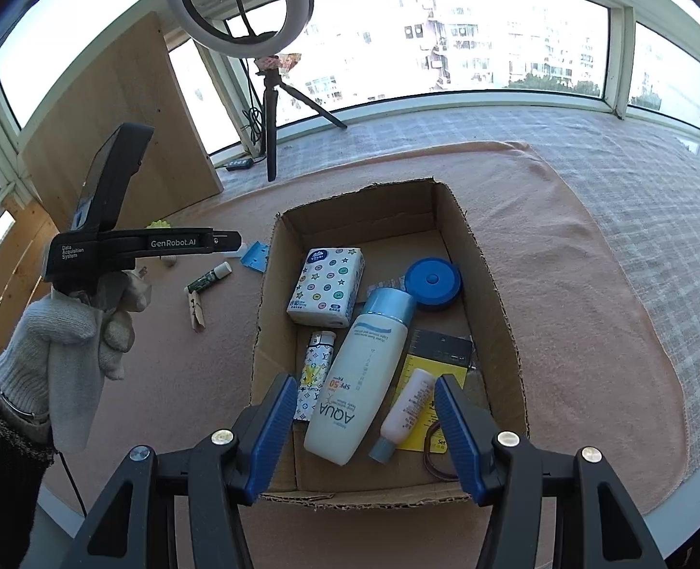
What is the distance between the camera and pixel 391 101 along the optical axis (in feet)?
1.76

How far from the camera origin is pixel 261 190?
0.45m

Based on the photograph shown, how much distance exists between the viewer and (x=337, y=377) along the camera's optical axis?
207mm

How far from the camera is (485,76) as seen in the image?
1.569 feet

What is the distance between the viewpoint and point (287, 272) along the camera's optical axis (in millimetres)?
279

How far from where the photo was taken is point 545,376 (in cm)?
19.4

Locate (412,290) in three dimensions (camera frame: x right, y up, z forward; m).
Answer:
(0.053, -0.005, 0.250)

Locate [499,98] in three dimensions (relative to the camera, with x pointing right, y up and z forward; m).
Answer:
(0.314, 0.410, 0.491)

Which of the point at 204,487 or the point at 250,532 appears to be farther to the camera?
the point at 250,532

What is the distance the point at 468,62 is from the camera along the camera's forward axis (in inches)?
18.15

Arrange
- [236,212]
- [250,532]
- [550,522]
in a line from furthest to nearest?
[236,212], [250,532], [550,522]

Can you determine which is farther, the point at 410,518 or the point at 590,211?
the point at 590,211

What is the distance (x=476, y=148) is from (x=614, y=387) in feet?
1.23

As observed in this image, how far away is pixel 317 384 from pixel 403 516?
0.403 feet

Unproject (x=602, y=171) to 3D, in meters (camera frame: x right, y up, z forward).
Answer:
(0.396, 0.190, 0.319)

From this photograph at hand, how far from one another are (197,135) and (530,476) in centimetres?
58.9

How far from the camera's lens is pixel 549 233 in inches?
10.65

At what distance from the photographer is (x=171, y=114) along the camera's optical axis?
393mm

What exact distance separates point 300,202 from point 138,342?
306 millimetres

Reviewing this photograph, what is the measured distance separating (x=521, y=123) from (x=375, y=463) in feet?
1.94

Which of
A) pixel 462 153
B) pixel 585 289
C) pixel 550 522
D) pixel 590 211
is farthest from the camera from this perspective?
pixel 462 153

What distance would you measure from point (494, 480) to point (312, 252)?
0.26 meters

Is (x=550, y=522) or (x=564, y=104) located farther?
(x=564, y=104)
